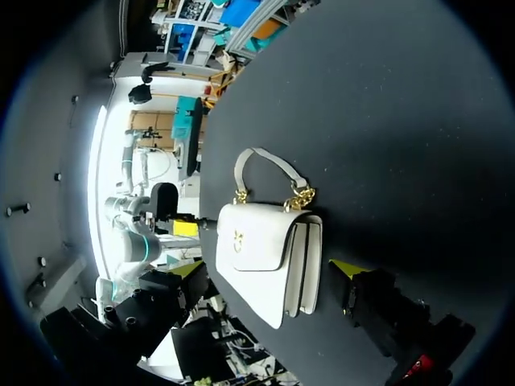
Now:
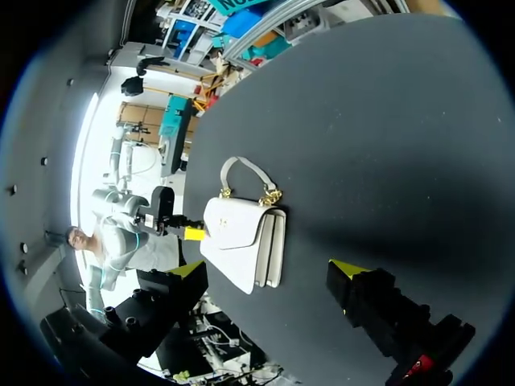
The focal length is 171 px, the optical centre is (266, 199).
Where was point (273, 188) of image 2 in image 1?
[304, 185]
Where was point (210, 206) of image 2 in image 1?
[223, 215]
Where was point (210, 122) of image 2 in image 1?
[220, 114]
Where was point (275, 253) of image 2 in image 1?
[310, 272]
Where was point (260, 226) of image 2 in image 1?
[288, 241]
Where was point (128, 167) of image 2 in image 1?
[144, 174]
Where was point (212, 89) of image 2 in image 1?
[222, 88]
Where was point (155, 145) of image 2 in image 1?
[170, 149]
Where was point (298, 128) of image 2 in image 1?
[329, 102]
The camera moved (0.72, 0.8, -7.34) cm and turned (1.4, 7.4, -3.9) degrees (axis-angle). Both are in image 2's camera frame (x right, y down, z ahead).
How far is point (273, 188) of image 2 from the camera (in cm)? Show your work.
In image 1: (304, 185)
Lens distortion: small
With the camera's turn undone = (304, 185) rotated by (-1.4, -7.4, 3.9) degrees = (282, 191)
Shift in x = 282 - 273 = 9 px, too small to triangulate
Depth ≈ 27.4 cm
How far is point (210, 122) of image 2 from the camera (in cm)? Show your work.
In image 1: (220, 114)
Lens distortion: too large to triangulate
Depth ≈ 58.2 cm
